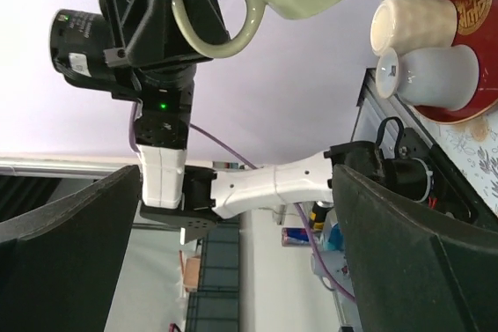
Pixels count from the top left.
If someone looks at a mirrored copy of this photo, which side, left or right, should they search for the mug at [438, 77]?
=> left
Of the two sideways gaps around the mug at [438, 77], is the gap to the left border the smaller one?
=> no
